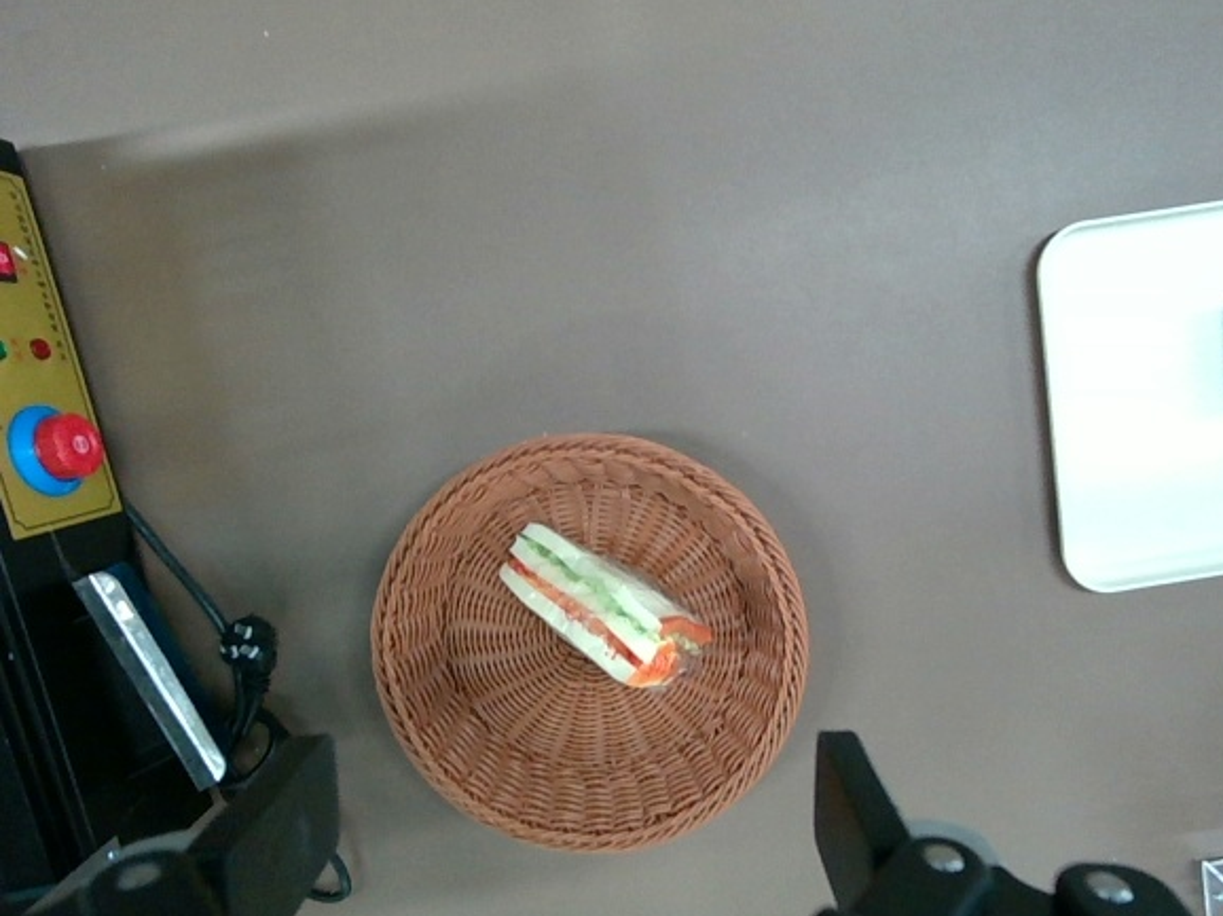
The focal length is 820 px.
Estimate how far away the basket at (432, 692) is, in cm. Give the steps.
True size: about 29.1 cm
Edges: (439, 491), (741, 794)
Size in pixels = sqrt((741 - 439)^2 + (794 - 491)^2) = 428 px
Distance = focal length * true size / size in pixels = 820 * 29.1 / 428 = 55.8 cm
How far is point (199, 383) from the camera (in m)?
0.581
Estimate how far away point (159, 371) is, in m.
0.579
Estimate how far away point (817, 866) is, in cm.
63.4
